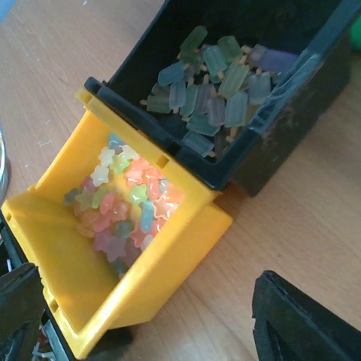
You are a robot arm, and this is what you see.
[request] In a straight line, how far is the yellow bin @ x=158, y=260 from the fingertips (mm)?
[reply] 58 mm
